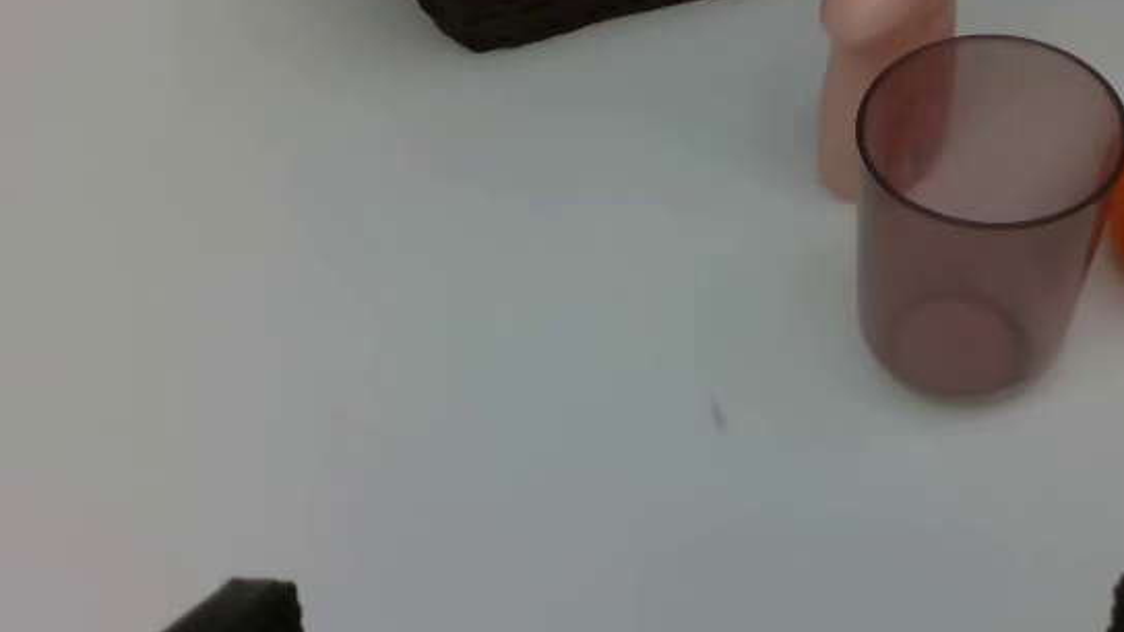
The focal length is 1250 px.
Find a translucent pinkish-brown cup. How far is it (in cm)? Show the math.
Location: (994, 137)
Edge pixels: (993, 38), (993, 395)
Span in the image = 395 - 38 = 357 px
Real span: about 10.8 cm
Depth = focal length * real span / span in the image = 1250 * 10.8 / 357 = 37.8 cm
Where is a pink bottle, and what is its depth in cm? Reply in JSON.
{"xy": [889, 5], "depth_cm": 38.7}
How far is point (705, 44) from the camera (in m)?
0.50
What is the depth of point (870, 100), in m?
0.35
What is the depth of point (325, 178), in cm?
47.2
